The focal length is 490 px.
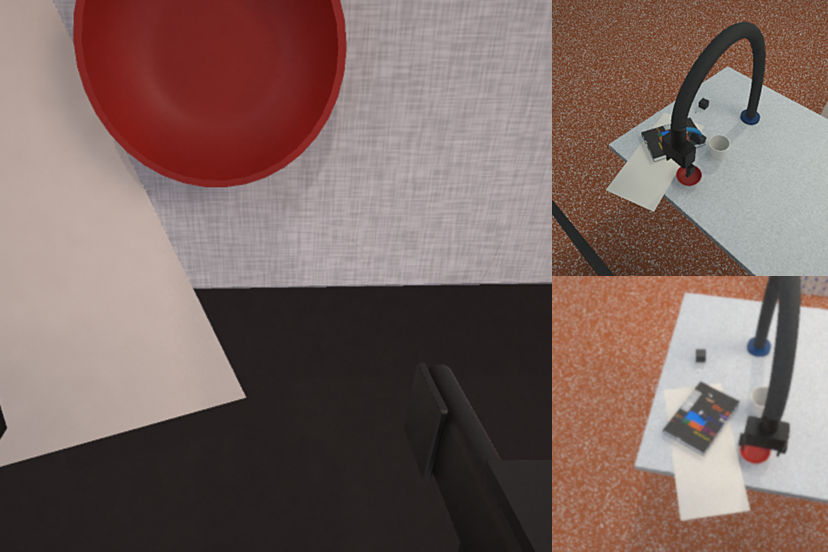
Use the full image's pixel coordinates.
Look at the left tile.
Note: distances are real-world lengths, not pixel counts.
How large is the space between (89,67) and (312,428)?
482 mm

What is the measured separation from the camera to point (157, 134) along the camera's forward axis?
199 millimetres

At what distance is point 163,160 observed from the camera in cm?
19.6

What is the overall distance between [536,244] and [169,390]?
212mm

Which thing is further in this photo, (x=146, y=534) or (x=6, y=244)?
(x=146, y=534)

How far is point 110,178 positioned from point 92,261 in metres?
0.05

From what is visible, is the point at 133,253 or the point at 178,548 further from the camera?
the point at 178,548

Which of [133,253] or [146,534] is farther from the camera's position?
[146,534]

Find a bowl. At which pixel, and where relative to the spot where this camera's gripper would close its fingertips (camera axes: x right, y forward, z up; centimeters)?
(212,80), offset (-1.1, 9.4, 10.6)

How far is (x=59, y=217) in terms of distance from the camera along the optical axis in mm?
229

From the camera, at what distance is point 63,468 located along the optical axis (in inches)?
20.32

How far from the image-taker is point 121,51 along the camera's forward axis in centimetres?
18.7

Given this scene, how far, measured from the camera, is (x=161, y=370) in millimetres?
275

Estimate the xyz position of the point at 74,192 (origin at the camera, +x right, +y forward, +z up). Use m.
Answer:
(-0.094, 0.224, 0.039)

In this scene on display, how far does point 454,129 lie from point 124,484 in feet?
1.52

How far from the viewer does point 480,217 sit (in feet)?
0.78

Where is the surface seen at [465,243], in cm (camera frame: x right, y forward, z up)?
(9.4, 24.4, 1.6)

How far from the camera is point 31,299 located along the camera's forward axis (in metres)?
0.25
